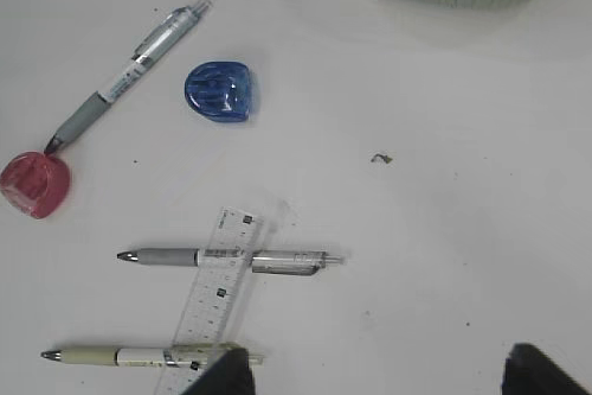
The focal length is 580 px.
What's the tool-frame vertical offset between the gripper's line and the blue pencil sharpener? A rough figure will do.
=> 7 mm up
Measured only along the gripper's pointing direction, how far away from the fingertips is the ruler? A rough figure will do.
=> 234 mm
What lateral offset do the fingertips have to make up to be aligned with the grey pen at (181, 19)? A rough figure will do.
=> 121 mm left
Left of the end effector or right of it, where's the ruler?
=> left
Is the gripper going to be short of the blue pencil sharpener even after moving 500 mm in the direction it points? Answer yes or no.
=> no
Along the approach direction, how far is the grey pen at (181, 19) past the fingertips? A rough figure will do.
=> 317 mm
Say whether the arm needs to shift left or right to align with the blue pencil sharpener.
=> left
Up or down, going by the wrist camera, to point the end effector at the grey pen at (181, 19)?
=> up
